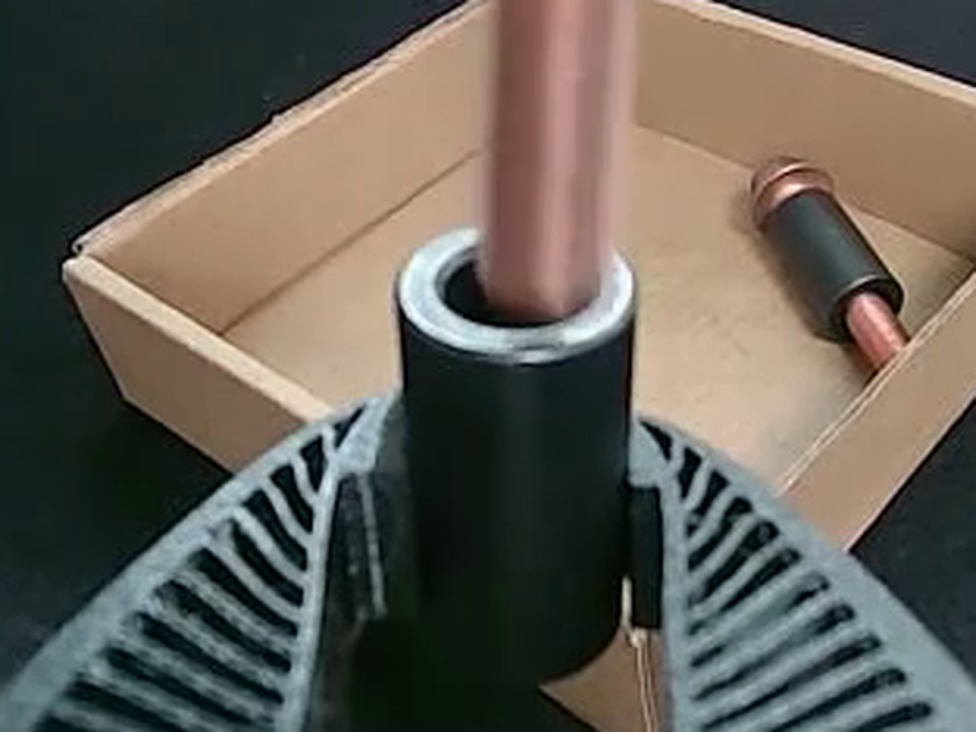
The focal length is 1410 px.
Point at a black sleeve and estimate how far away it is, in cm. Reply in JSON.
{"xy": [511, 439], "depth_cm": 11.0}
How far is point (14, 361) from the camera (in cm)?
33.6
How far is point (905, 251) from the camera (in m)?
0.380
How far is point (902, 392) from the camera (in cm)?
29.2
